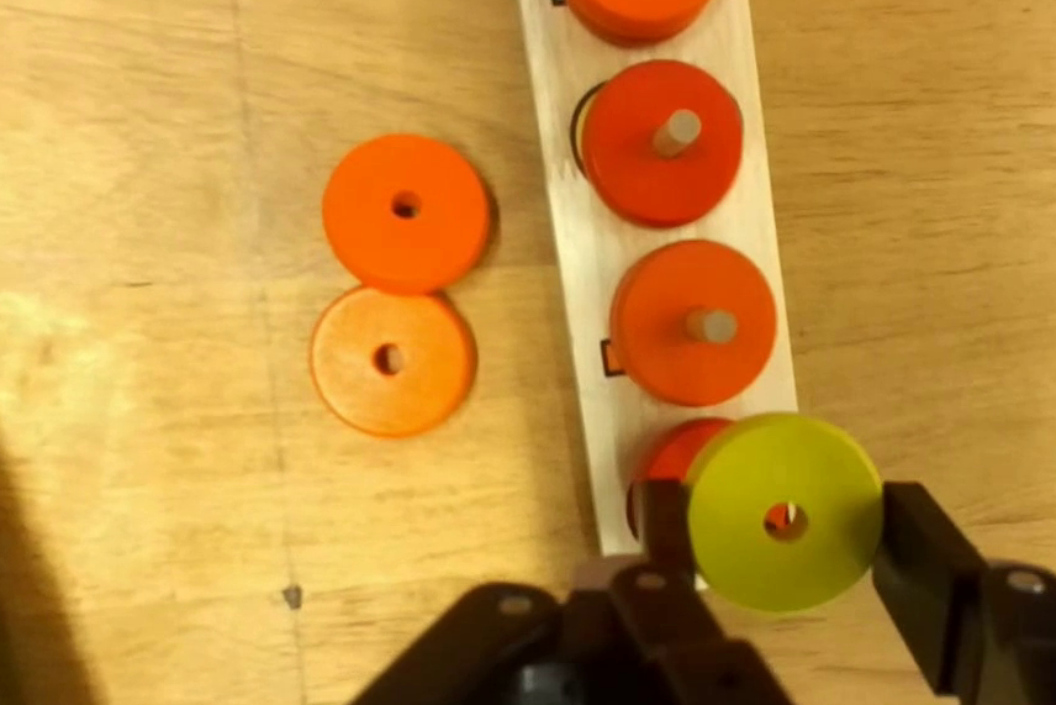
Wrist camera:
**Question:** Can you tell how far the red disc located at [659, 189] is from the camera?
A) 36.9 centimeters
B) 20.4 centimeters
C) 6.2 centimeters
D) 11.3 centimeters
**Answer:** B

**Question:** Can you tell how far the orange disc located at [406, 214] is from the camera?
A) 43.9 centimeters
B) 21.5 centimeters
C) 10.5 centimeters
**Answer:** B

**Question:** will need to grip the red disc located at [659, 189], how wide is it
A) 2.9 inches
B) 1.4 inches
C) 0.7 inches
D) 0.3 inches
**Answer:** B

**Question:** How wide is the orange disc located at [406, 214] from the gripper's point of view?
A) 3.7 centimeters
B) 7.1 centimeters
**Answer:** A

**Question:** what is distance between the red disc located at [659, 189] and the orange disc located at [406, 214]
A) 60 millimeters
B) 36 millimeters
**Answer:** A

